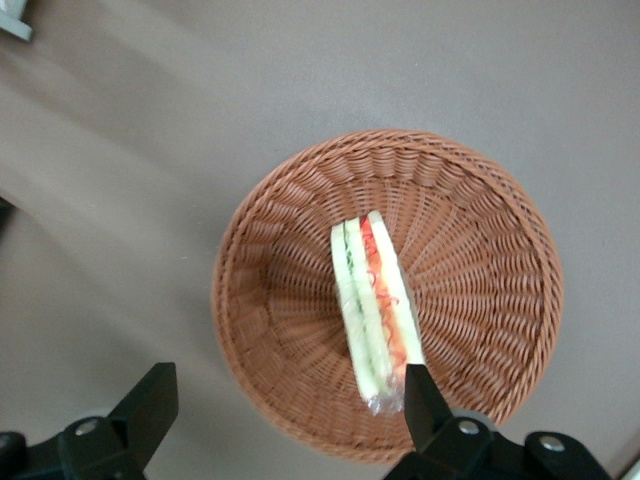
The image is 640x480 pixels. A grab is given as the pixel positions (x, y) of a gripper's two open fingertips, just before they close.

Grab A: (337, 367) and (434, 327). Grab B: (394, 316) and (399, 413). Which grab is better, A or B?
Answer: A

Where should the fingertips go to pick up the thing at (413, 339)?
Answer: [[331, 364], [441, 329]]

